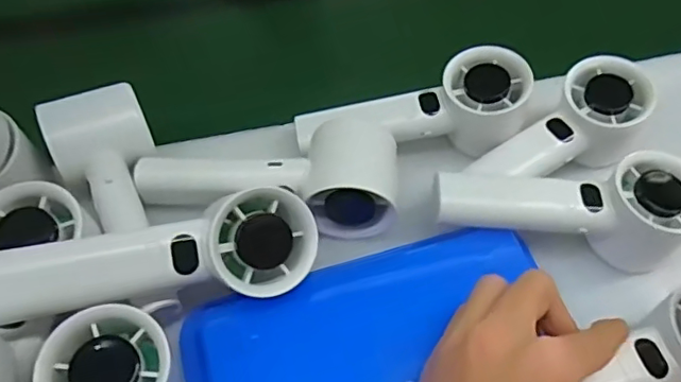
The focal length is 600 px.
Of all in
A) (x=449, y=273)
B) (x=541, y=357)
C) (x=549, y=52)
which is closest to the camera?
(x=541, y=357)

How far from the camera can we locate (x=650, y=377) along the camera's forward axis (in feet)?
0.956

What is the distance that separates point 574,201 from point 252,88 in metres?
0.394

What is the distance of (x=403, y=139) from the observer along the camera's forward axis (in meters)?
0.399

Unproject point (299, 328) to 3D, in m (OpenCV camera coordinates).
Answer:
(-0.022, 0.073, 0.324)

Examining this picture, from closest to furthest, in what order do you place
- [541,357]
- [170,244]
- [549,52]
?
[541,357] < [170,244] < [549,52]

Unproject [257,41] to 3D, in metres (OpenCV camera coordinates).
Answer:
(-0.089, -0.160, 0.639)

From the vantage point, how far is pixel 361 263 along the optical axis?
1.125ft

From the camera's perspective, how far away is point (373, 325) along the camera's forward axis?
0.330 meters

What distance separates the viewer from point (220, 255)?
31.1cm

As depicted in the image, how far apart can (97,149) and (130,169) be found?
0.022 metres

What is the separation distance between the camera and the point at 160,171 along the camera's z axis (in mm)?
372

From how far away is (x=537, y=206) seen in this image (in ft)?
1.139

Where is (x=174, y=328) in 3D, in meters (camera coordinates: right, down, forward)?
(-0.093, 0.078, 0.348)

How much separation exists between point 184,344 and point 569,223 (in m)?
0.231

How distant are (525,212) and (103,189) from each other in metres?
0.246

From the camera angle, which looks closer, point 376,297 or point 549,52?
point 376,297

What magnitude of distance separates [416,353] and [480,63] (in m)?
0.198

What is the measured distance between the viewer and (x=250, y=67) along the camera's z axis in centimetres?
64.1

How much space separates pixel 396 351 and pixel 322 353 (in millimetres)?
40

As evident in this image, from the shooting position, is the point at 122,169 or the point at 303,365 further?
the point at 122,169

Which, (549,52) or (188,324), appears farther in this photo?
(549,52)

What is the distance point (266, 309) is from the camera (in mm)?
327
